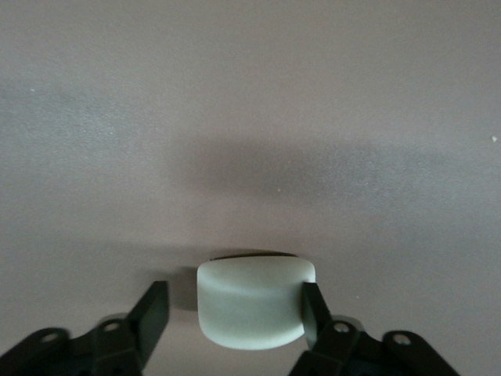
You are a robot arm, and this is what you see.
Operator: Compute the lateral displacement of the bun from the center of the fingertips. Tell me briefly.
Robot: 10 mm right, roughly.
